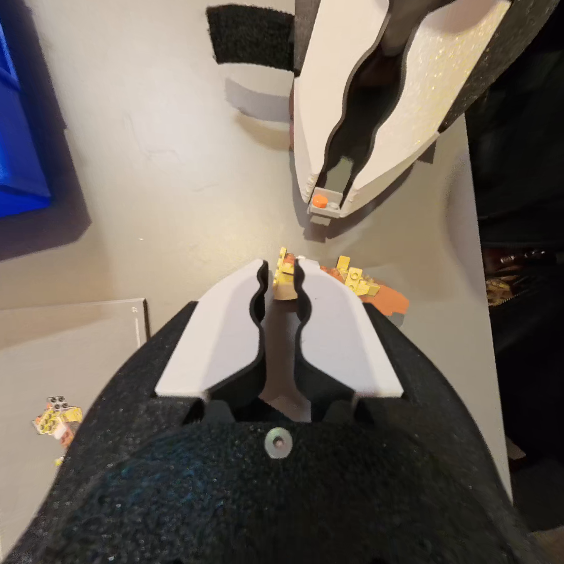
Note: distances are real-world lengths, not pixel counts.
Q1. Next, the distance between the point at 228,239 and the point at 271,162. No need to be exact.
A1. Straight line: 7 centimetres.

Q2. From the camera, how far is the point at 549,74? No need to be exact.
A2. About 18 centimetres.

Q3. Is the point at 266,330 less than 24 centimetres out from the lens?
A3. yes

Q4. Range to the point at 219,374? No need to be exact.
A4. I'd say 7 centimetres.

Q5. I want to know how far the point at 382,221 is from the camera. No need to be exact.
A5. Around 18 centimetres.

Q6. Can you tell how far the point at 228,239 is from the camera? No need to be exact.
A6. It's about 17 centimetres away.

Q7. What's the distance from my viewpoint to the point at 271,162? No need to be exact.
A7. It's about 18 centimetres away.

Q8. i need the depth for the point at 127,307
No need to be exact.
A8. The camera is 16 centimetres from the point at 127,307.

